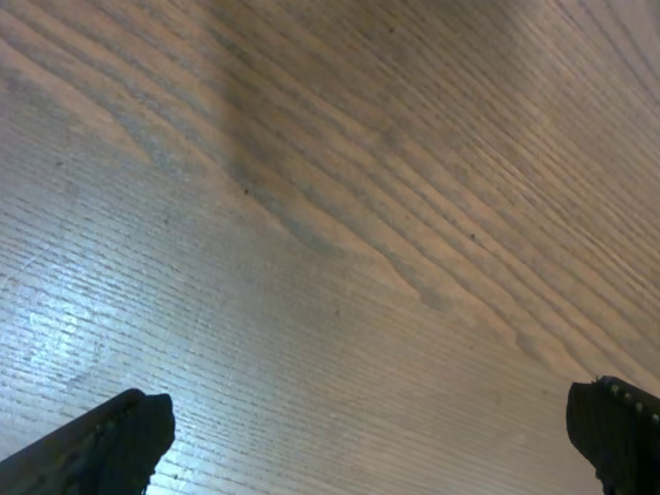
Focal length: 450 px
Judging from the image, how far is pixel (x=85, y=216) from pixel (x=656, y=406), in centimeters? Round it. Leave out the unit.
22
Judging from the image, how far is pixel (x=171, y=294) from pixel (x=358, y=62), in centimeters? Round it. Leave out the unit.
15
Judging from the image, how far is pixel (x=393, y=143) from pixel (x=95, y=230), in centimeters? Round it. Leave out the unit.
15
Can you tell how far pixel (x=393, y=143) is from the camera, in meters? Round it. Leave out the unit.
0.24
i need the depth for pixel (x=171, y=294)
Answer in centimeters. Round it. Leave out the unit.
23
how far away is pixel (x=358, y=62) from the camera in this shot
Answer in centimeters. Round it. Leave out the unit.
23
